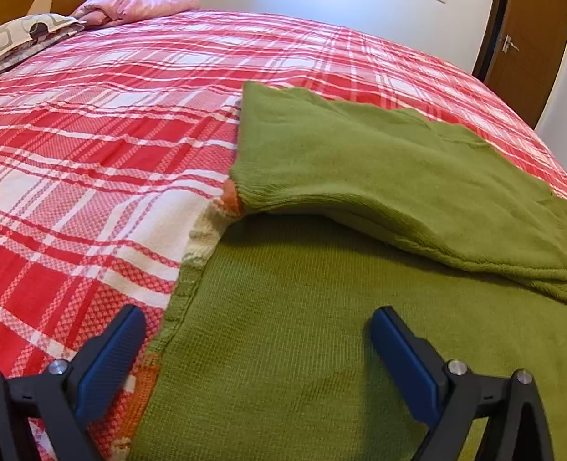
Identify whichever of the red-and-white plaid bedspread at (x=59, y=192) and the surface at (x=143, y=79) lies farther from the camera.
The surface at (x=143, y=79)
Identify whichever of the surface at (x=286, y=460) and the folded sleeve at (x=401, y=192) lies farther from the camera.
The folded sleeve at (x=401, y=192)
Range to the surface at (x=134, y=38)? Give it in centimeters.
46.7 cm
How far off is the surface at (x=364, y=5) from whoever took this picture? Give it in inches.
57.7 in
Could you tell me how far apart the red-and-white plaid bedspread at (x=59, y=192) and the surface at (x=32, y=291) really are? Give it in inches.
3.2 in
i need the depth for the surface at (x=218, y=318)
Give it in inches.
3.9 in
